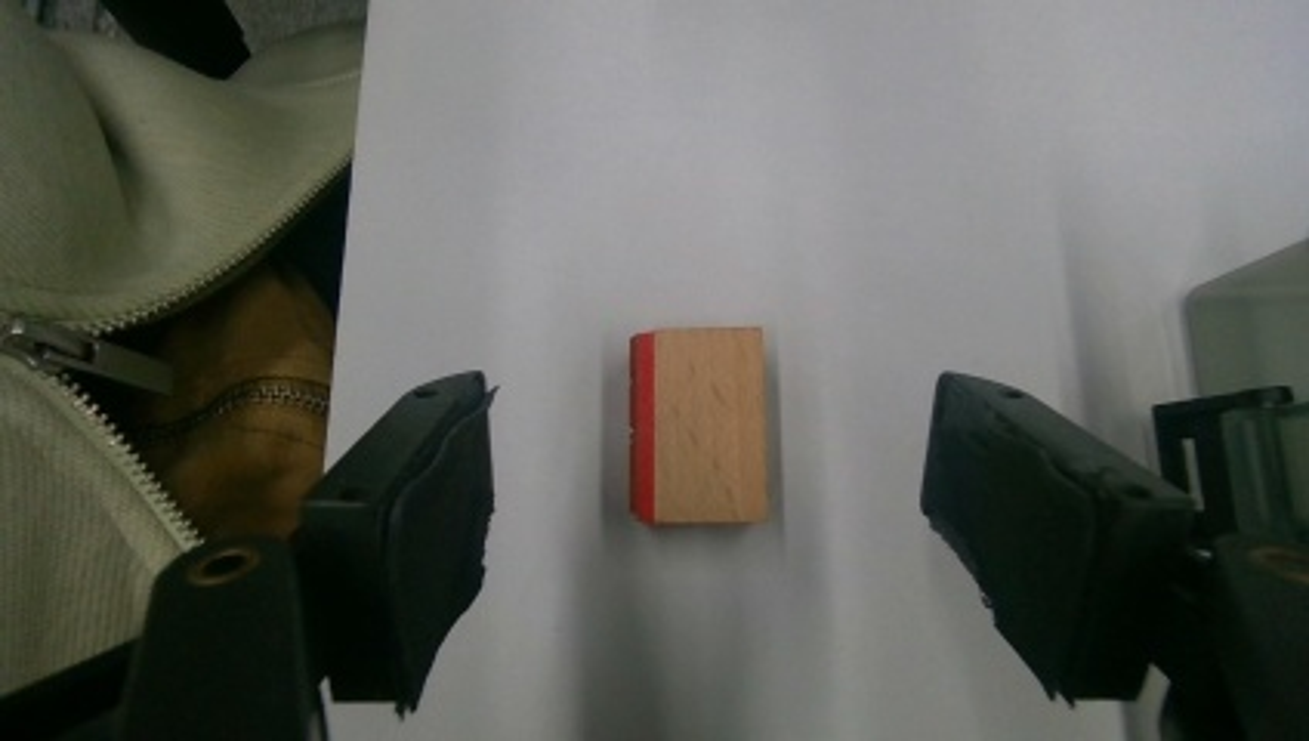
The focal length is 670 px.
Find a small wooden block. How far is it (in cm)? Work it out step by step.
Pixel: (699, 424)
Edge pixels: (699, 328), (699, 523)
Size in the image = 523 - 328 = 195 px
Physical size ≈ 3.5 cm
Depth = focal length × physical size / size in the image = 670 × 3.5 / 195 = 12.0 cm
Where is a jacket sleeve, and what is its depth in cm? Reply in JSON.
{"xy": [140, 233], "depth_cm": 18.9}
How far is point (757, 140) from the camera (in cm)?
14.5
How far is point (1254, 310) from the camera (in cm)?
11.6
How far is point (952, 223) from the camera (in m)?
0.14
